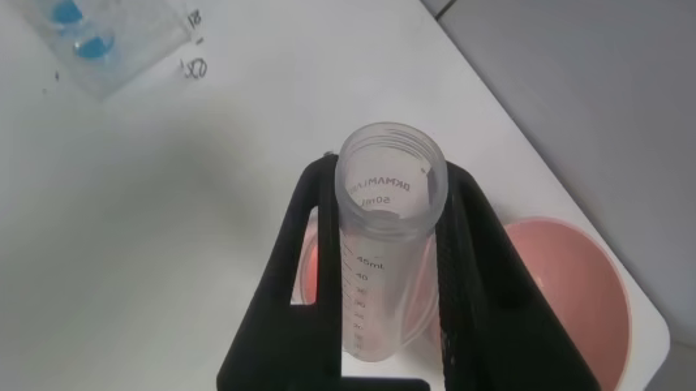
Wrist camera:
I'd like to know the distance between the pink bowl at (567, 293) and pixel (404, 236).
The vector from the pink bowl at (567, 293) to pixel (404, 236) has a length of 28.9 centimeters.
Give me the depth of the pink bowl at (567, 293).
The distance between the camera and the pink bowl at (567, 293) comes out to 33.7 centimeters.
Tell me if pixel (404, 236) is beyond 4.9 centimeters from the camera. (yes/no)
yes
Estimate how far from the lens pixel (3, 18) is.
The photo places pixel (3, 18) at a depth of 28.4 centimeters.
